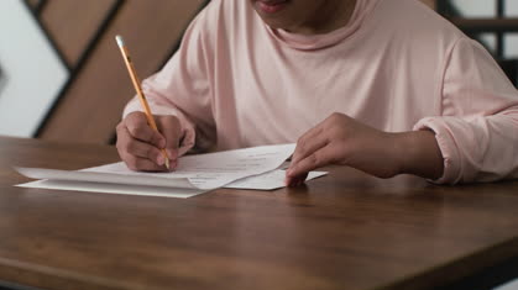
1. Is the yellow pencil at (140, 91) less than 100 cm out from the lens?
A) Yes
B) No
B) No
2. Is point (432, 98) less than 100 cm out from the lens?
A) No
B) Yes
A) No
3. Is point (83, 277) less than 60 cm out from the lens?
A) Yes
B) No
B) No
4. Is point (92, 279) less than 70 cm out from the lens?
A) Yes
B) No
B) No
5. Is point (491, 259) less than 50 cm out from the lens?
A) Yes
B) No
B) No
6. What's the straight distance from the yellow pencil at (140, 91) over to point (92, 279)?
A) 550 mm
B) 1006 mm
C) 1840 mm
A) 550 mm
